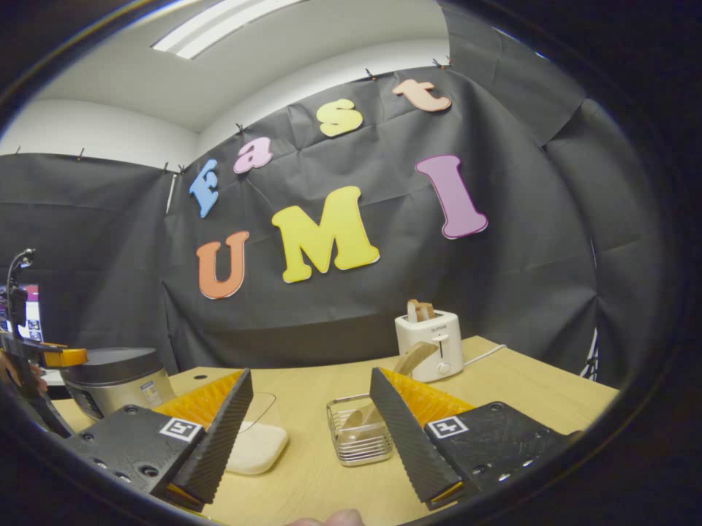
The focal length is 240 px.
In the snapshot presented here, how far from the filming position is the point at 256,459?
7.76 inches

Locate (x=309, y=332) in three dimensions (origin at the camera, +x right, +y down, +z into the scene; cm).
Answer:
(-13.6, 26.5, 77.7)

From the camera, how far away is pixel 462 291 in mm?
676

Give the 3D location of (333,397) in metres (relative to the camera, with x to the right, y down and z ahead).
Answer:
(-0.028, 0.351, 0.473)

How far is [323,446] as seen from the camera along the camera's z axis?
0.864 feet

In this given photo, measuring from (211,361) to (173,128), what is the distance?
267.3 cm

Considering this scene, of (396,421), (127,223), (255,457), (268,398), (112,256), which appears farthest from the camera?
(127,223)

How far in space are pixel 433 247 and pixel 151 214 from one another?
4.937 feet

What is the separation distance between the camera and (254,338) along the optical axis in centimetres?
83.3

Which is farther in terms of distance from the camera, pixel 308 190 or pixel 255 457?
pixel 308 190

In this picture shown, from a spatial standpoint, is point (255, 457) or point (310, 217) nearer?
point (255, 457)

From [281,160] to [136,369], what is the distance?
103.3 cm

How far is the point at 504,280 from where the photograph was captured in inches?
24.94

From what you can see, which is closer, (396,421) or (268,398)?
(396,421)

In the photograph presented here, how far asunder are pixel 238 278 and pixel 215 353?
1.396ft

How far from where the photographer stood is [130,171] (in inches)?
35.92

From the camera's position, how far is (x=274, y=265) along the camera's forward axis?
865 millimetres

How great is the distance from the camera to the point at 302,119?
0.978 meters

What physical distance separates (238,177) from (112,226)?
30.51 inches

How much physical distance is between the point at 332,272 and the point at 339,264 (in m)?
0.038

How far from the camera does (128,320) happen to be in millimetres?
759

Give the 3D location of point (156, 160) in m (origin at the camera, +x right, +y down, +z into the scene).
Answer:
(-1.665, -1.144, 1.435)

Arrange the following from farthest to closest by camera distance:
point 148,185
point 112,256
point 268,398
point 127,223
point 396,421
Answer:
point 148,185, point 127,223, point 112,256, point 268,398, point 396,421
